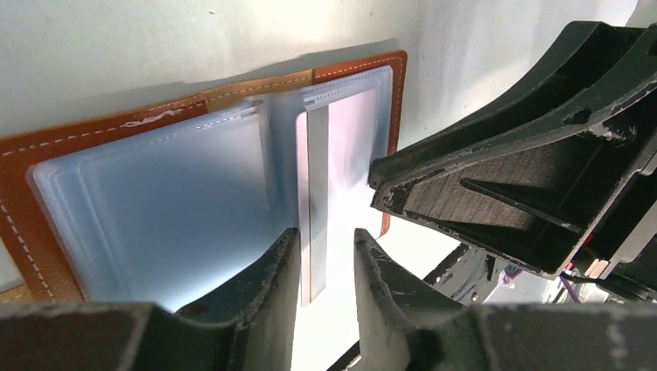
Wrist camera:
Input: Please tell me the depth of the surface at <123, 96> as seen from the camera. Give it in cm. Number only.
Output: 10.2
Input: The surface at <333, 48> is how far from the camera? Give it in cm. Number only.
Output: 15.0
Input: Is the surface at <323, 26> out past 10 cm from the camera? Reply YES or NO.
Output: YES.
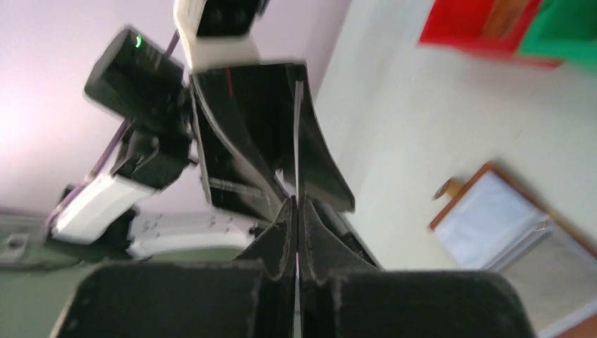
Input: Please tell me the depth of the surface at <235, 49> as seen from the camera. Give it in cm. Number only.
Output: 22.3
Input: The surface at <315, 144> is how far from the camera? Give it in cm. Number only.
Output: 21.6
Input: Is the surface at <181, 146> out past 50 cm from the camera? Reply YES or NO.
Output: NO.
